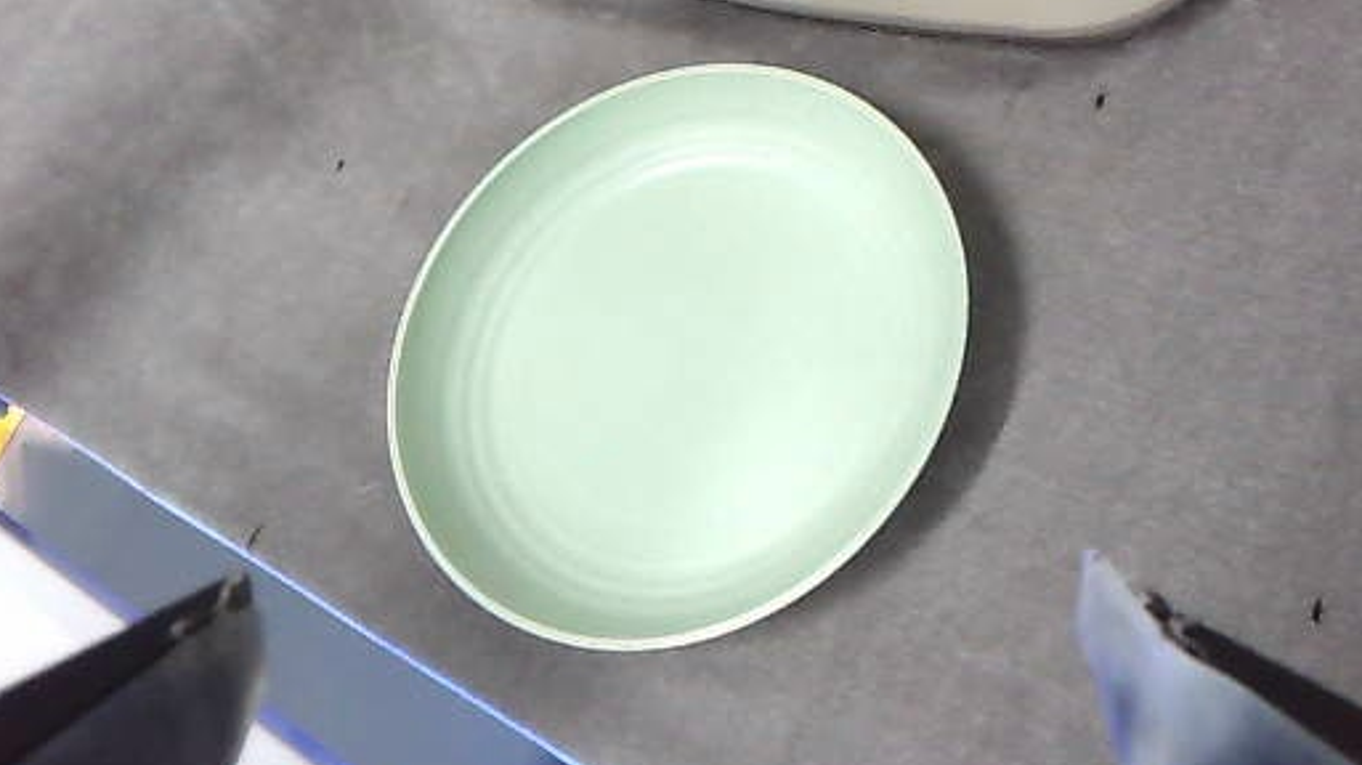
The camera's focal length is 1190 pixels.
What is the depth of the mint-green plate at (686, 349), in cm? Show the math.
Real size ≈ 19.7 cm
Opposite edges: (471, 599), (884, 117)
Apparent size = √((884 − 471)² + (599 − 117)²) = 635 px
Distance from the camera = focal length × real size ÷ apparent size = 1190 × 19.7 ÷ 635 = 36.9 cm
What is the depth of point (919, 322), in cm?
35.9
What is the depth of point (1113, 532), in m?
0.33
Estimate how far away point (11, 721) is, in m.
0.09
